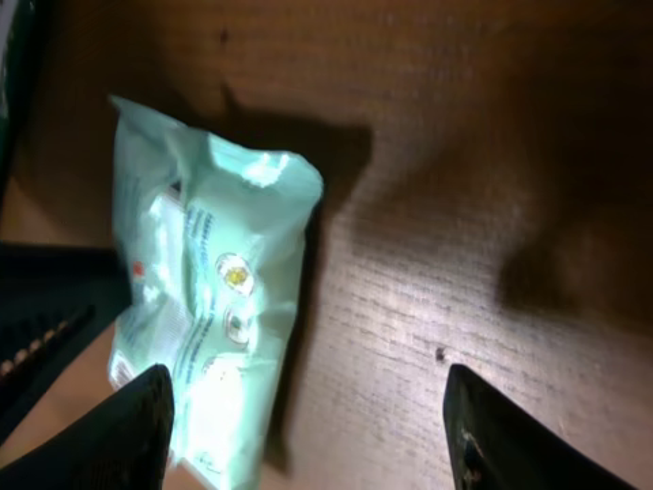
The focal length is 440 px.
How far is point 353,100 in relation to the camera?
0.12 metres

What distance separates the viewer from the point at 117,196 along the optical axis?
0.490ft

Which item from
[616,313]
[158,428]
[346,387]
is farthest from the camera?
[346,387]

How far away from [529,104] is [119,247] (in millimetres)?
138

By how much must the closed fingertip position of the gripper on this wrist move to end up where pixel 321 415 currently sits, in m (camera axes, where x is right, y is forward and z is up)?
(0.003, 0.056, -0.024)

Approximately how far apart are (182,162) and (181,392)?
0.255 ft

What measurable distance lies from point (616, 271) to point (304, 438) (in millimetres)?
112

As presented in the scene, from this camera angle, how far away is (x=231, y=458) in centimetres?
14.6

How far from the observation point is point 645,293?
3.83 inches

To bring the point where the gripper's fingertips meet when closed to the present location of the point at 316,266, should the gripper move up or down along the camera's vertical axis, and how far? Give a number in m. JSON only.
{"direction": "up", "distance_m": 0.028}

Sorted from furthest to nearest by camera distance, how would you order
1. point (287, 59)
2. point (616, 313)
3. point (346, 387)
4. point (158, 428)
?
point (346, 387) > point (287, 59) > point (616, 313) > point (158, 428)

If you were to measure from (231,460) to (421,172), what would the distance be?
0.367 feet

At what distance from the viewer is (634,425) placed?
10.5cm

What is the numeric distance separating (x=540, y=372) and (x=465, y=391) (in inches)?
1.61

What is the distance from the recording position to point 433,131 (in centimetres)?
10.8

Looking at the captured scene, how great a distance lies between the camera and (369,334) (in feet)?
0.43

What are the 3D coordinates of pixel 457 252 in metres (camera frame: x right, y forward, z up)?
(0.033, 0.114, -0.002)

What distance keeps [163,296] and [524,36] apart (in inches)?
4.98

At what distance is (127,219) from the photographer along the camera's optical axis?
5.79 inches

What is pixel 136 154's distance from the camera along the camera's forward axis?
0.14m

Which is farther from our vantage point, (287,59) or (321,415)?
(321,415)

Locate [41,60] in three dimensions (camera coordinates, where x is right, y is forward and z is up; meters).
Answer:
(-0.115, 0.170, 0.074)

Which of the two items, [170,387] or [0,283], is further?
[0,283]

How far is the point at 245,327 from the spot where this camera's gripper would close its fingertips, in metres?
0.04

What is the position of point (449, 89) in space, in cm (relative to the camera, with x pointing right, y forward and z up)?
(2.9, 10.4, 3.6)

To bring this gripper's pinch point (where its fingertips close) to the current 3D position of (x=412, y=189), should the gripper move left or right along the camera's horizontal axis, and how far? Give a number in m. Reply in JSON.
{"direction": "right", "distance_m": 0.027}
